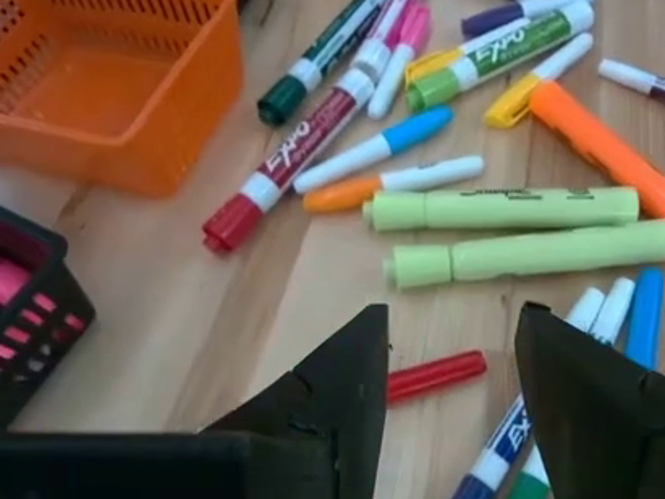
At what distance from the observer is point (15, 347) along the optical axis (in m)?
0.213

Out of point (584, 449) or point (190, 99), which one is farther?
point (190, 99)

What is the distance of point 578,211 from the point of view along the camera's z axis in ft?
0.699

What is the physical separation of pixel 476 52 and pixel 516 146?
5.8 cm

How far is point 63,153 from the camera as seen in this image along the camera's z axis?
0.255 m

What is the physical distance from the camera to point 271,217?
0.261 m

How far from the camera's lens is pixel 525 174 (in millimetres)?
245

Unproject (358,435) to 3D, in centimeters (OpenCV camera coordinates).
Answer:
(0.4, 2.5, 7.3)

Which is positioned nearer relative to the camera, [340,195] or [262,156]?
[340,195]

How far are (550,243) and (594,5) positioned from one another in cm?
18.5

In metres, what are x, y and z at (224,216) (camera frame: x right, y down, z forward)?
(-0.048, -0.015, 0.246)

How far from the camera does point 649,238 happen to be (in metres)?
0.200

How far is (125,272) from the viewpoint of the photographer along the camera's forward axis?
0.856 feet

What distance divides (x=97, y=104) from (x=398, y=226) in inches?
7.88

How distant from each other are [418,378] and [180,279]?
121mm

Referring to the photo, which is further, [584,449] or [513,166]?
[513,166]

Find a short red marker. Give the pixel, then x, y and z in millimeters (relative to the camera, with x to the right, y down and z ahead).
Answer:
[434,376], at (39, 49, 198)

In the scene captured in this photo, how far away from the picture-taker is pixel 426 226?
233 millimetres

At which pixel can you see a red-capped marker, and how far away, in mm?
[311, 119], 267 mm
